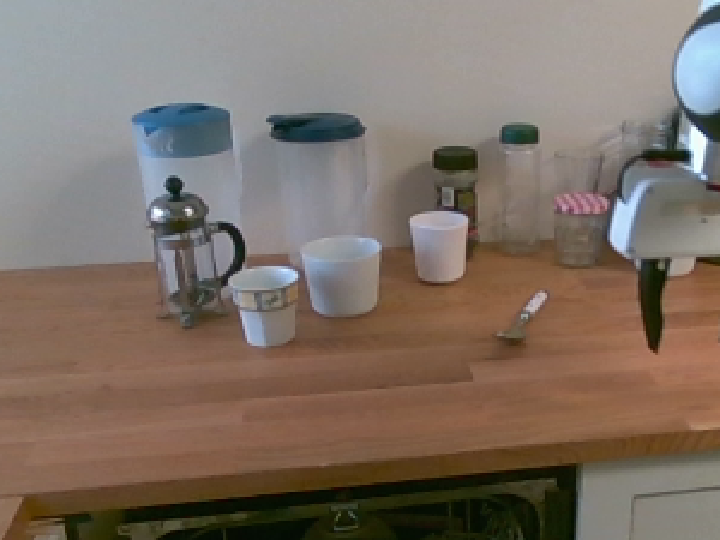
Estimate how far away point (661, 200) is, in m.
0.859
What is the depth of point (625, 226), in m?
0.859
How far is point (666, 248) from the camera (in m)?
0.877
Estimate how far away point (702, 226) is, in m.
0.882
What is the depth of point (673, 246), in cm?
87.9
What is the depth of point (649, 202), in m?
0.852
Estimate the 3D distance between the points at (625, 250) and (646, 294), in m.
0.067
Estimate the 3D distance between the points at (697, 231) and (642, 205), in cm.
6.6
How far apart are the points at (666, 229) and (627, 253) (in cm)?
4.1
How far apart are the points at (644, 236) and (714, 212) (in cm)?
7.3
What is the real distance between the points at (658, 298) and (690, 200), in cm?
9.6
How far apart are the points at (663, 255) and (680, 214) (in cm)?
4.0
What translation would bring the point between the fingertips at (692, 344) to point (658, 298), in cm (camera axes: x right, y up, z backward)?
-4.2, 4.2, 4.9
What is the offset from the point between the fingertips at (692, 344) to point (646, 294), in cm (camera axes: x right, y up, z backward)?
-5.1, 4.7, 3.8
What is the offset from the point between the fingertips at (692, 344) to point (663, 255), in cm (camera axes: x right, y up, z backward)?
-4.1, 8.0, 7.3
